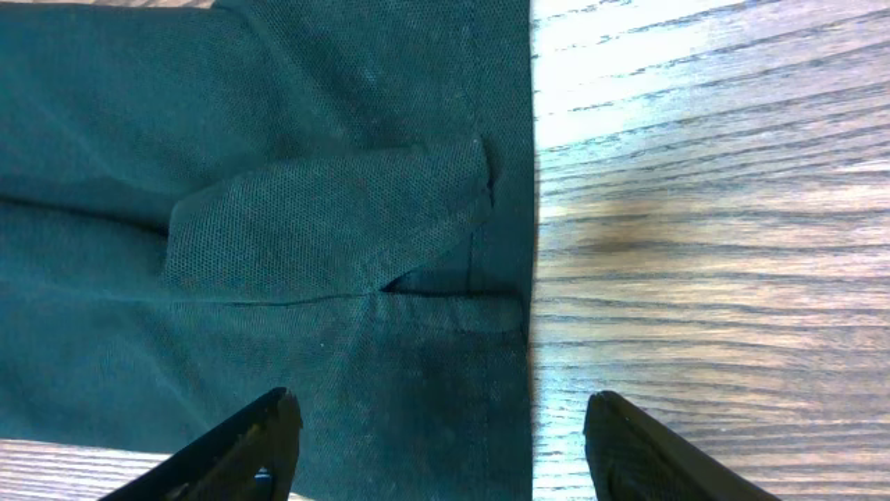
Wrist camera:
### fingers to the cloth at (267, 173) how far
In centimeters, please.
Distance is 10.1 cm.

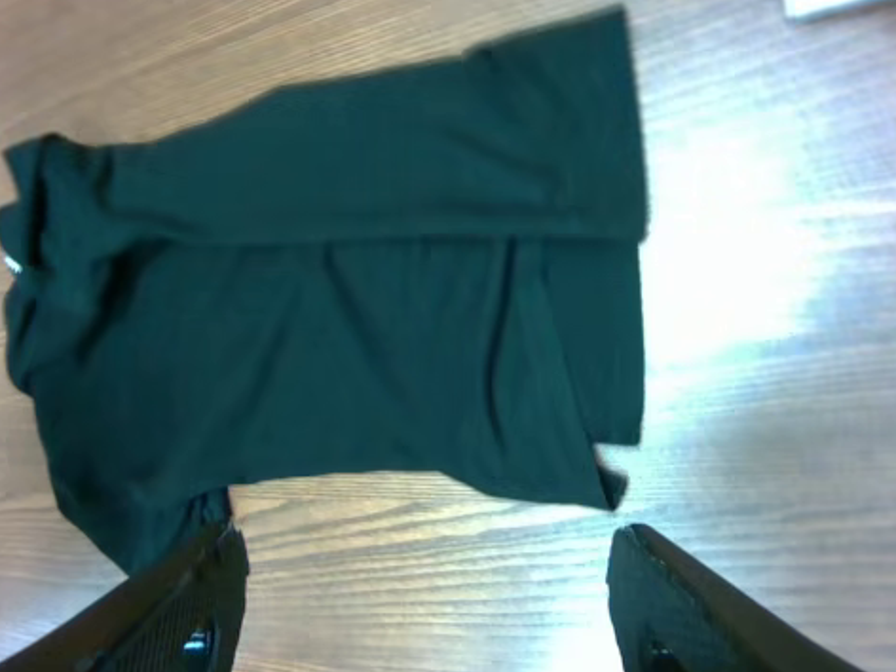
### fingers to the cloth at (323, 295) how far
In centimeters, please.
Distance is 36.1 cm.

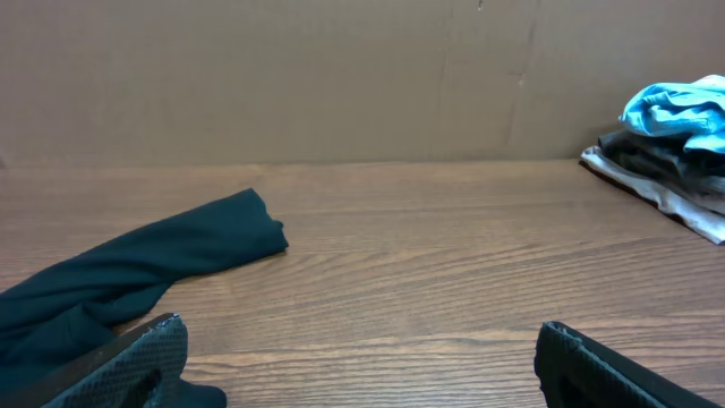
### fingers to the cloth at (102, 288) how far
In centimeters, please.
Distance is 32.0 cm.

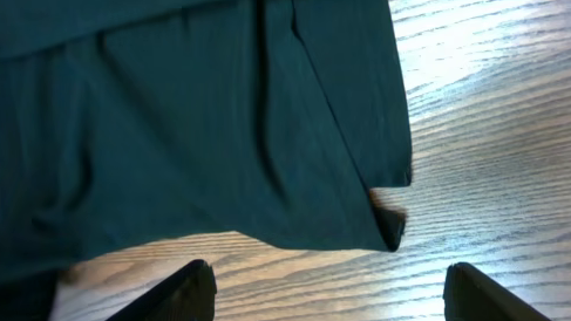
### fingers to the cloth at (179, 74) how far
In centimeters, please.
Distance is 21.7 cm.

